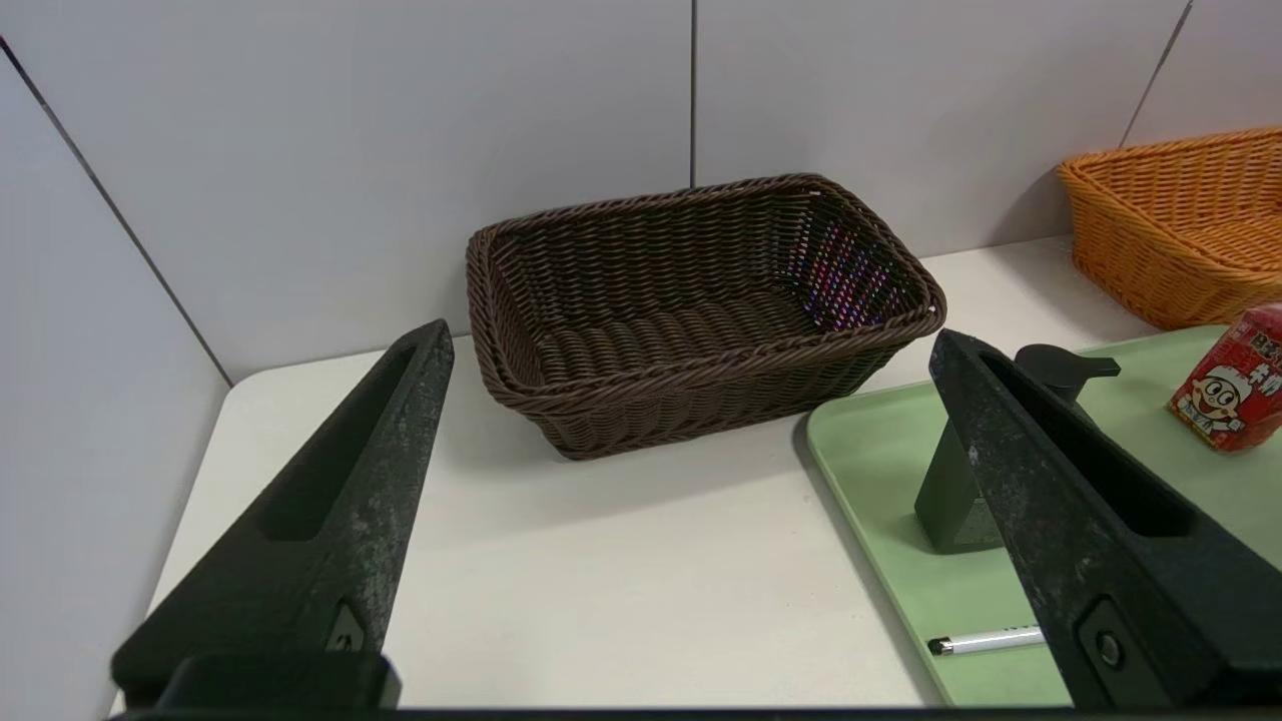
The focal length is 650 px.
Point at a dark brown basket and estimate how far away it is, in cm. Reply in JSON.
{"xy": [702, 309], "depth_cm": 55.3}
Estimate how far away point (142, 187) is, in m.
0.42
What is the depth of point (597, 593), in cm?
37.7
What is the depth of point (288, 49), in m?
0.39
